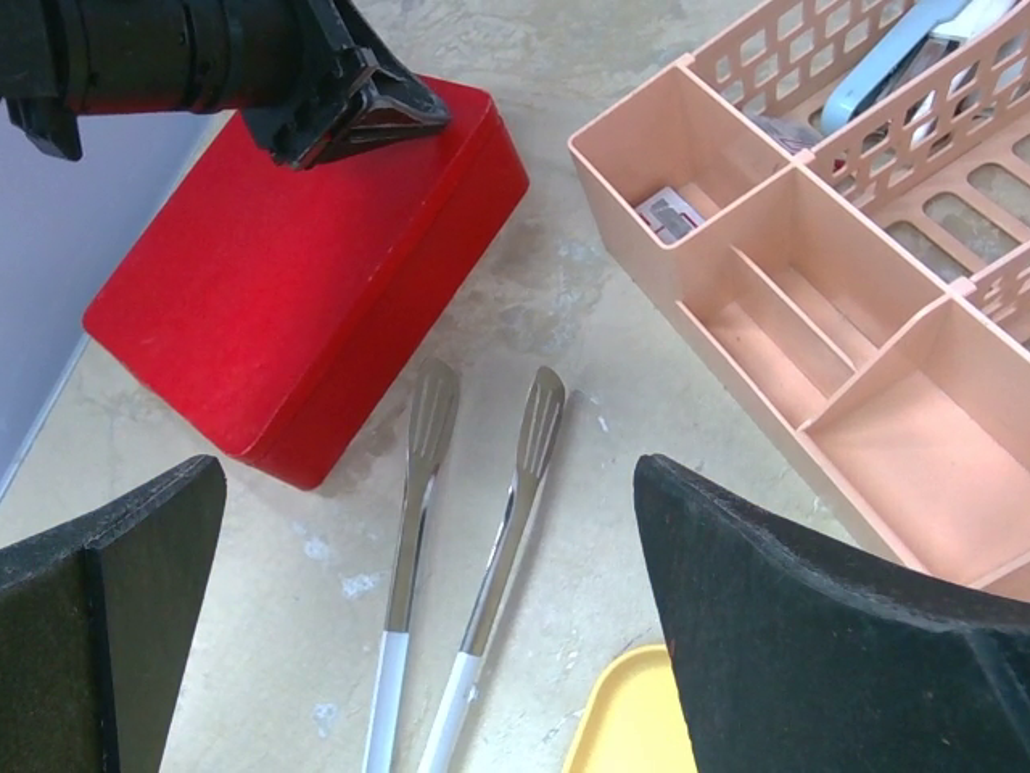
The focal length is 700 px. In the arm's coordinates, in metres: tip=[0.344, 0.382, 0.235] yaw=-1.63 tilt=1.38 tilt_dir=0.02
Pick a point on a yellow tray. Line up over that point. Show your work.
Yellow tray: at (633, 739)
Where the gripper would land: (617, 623)
Error right in the picture ≈ 0.001 m
Error up in the picture ≈ -0.050 m
Picture right, in the arm's axes = (cos(yaw), sin(yaw)) = (cos(-1.63), sin(-1.63)) = (-0.059, -0.998)
Picture up, in the arm's axes = (-sin(yaw), cos(yaw)) = (0.998, -0.059)
Move = error right × picture right + error up × picture up = 0.001 × (-0.059, -0.998) + (-0.050) × (0.998, -0.059) = (-0.050, 0.002) m
New position = tip + move = (0.344, 0.382) + (-0.050, 0.002) = (0.294, 0.384) m
Length of the move = √((-0.050)² + 0.002²) = 0.050 m
Lined up to begin with (within 0.02 m)? 0.050 ≥ 0.02, so no
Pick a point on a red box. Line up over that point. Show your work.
Red box: at (267, 306)
Where the gripper would land: (617, 623)
Error right in the picture ≈ -0.164 m
Error up in the picture ≈ 0.177 m
Picture right, in the arm's axes = (cos(yaw), sin(yaw)) = (cos(-1.63), sin(-1.63)) = (-0.059, -0.998)
Picture up, in the arm's axes = (-sin(yaw), cos(yaw)) = (0.998, -0.059)
Move = error right × picture right + error up × picture up = -0.164 × (-0.059, -0.998) + 0.177 × (0.998, -0.059) = (0.186, 0.153) m
New position = tip + move = (0.344, 0.382) + (0.186, 0.153) = (0.530, 0.535) m
Length of the move = √(0.186² + 0.153²) = 0.241 m
Lined up to begin with (within 0.02 m)? 0.241 ≥ 0.02, so no
